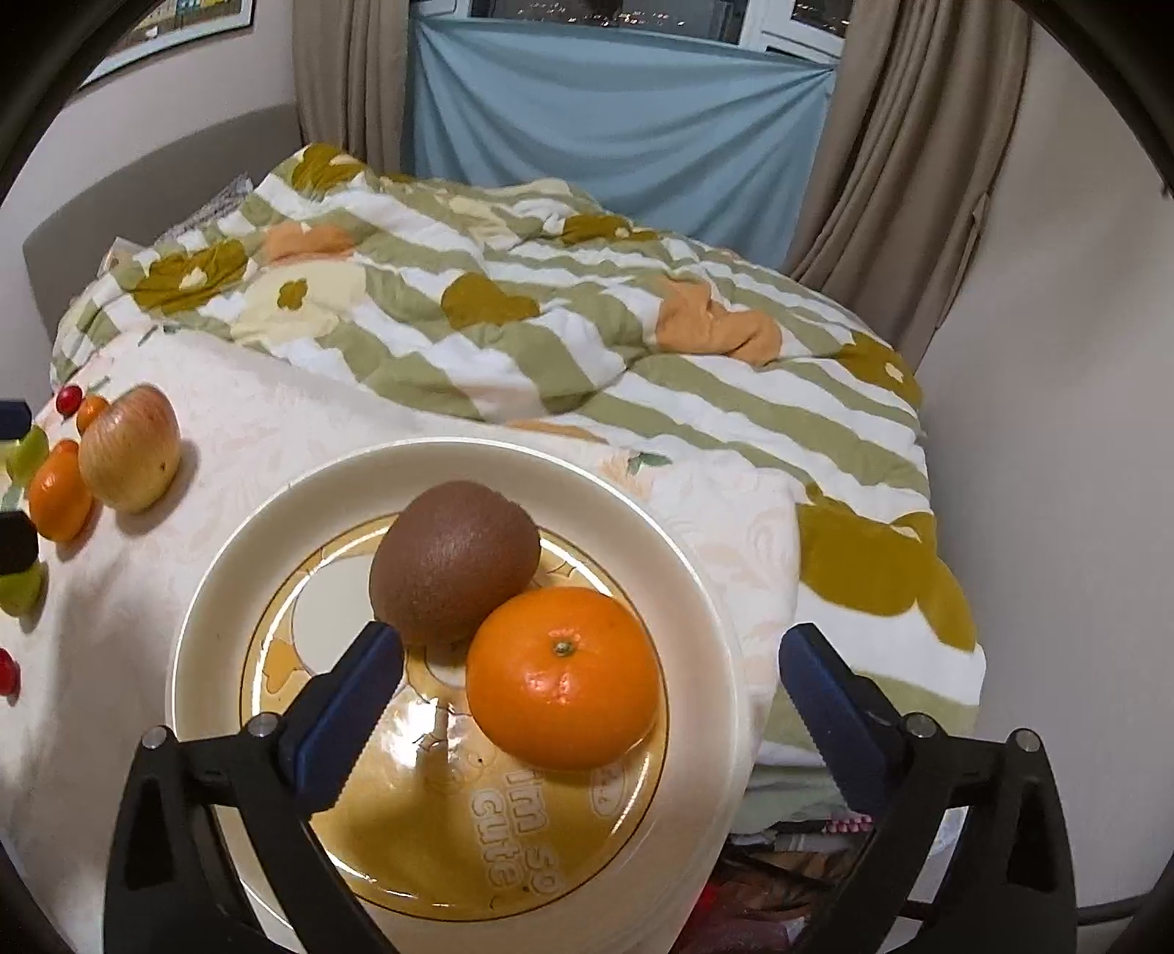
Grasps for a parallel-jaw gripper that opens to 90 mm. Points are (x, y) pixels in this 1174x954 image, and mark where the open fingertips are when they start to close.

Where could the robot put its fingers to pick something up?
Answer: [[400, 706], [599, 566]]

